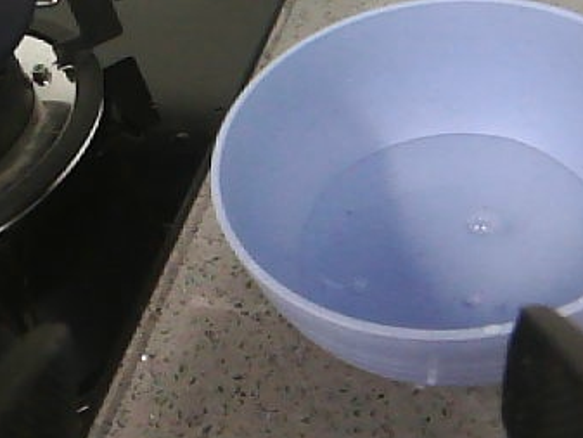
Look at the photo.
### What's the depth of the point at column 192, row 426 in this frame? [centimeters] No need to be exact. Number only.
30

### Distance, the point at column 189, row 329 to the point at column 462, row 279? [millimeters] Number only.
104

